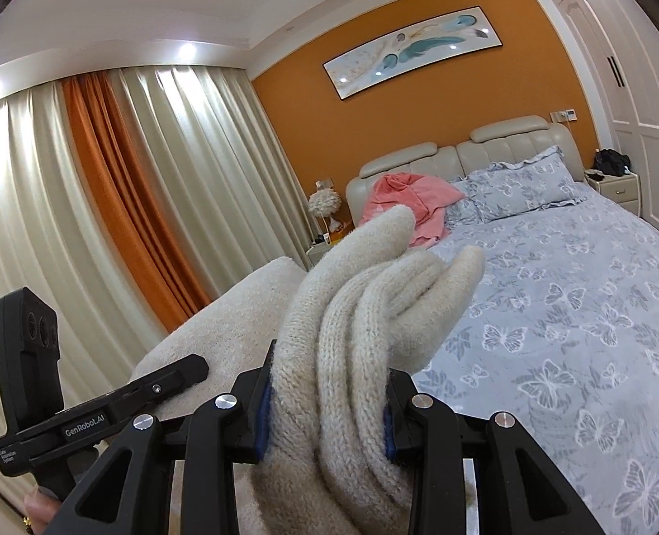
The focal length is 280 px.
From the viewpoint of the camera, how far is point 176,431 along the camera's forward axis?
0.069 meters

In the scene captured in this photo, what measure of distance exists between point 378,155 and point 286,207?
34.47 inches

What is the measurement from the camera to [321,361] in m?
0.092

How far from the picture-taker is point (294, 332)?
0.337 feet

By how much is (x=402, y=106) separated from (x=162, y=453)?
7.462 ft

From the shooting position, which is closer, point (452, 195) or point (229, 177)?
point (452, 195)

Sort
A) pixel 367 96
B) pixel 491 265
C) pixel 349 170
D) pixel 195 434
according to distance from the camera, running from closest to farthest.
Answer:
pixel 195 434, pixel 491 265, pixel 367 96, pixel 349 170

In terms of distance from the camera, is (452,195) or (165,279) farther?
(452,195)

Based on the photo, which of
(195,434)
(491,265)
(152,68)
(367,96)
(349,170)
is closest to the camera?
(195,434)

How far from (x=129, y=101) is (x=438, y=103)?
2.032 meters

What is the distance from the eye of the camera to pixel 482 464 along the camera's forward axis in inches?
2.32

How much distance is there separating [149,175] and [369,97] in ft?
5.487

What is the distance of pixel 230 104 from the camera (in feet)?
6.226

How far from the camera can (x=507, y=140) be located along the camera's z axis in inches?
57.04

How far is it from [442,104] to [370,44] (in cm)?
74.0

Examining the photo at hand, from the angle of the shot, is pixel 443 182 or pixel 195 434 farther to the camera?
pixel 443 182

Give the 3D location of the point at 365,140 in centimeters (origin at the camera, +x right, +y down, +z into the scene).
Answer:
(29.3, -102.1, 208.1)

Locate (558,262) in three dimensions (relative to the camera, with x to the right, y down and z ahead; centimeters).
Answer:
(80.5, -2.8, 74.0)

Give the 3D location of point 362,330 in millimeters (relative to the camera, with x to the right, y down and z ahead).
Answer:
(12, 22, 96)

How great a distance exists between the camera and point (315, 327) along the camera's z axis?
0.103m

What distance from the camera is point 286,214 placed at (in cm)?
229.1

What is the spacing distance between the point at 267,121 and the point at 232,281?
5.128 feet

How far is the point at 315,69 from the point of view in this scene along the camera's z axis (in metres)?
1.937
